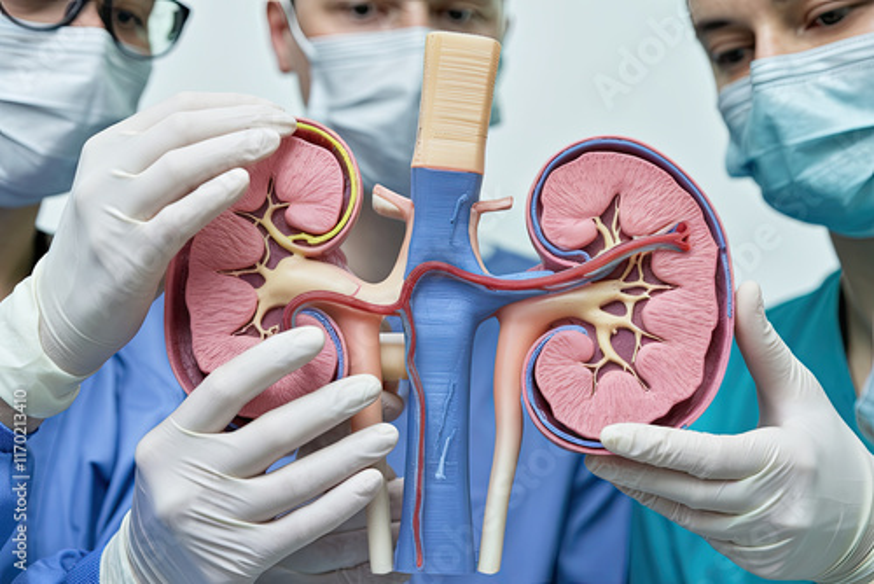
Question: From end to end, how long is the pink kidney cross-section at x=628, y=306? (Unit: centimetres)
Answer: around 16.0 centimeters

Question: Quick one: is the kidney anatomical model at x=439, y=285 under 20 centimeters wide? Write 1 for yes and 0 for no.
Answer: 0

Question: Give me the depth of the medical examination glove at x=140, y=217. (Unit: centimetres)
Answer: around 75.3 centimeters

